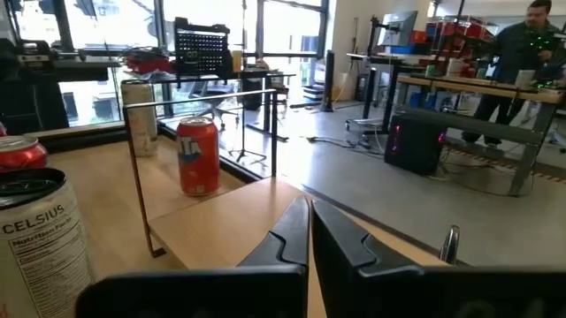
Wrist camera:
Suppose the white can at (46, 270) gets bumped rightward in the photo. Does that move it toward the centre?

Yes.

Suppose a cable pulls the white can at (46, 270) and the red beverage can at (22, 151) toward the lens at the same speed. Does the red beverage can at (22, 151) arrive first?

No.

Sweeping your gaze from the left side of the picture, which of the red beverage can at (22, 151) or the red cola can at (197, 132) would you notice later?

The red cola can.

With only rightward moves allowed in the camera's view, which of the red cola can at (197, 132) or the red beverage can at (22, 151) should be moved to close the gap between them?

The red beverage can.

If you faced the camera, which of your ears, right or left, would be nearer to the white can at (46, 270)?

Right.

